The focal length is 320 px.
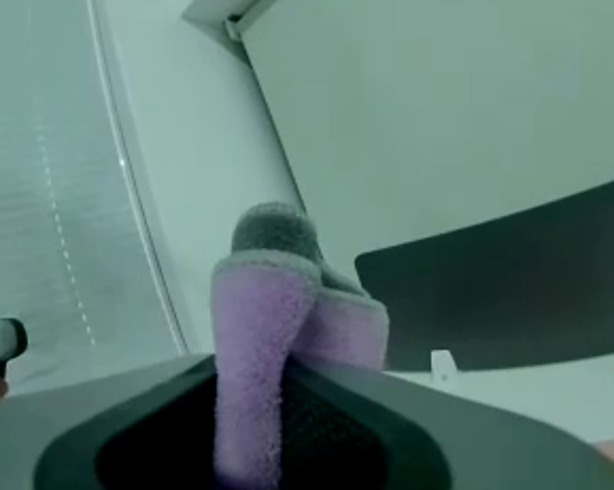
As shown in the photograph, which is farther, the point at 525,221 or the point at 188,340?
the point at 188,340

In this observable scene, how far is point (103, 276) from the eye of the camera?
0.523 metres

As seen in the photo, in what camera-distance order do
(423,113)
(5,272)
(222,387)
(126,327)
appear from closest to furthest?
(222,387) < (5,272) < (126,327) < (423,113)

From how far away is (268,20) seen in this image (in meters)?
0.766

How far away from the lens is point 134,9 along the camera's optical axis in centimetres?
63.8

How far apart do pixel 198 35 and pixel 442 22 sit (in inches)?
26.81

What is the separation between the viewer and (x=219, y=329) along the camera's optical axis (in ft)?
0.327

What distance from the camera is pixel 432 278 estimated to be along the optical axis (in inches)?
20.75

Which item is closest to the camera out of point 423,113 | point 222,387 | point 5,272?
point 222,387

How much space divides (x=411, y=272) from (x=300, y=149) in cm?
45.9

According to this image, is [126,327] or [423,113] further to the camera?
[423,113]

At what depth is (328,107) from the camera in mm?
750

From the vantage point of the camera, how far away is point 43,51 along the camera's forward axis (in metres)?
0.469

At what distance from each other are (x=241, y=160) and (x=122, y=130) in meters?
0.322

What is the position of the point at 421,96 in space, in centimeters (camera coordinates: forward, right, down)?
(62.4, 24.9, -30.4)

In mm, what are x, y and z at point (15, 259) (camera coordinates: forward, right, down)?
(406, -475, 40)

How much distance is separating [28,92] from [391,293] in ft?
2.637

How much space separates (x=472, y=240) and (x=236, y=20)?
91.7cm

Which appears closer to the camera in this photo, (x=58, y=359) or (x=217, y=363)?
(x=217, y=363)

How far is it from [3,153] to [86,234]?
0.711 feet

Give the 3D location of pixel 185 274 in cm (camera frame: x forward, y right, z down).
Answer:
(63.1, -24.6, 6.5)

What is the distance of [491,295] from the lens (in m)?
0.479

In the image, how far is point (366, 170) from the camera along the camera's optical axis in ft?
2.440
